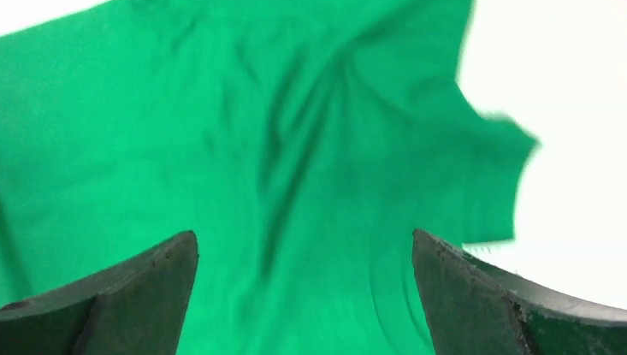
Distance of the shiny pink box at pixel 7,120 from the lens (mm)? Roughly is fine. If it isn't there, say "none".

none

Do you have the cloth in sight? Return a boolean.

true

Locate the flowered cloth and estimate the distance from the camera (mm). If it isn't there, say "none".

none

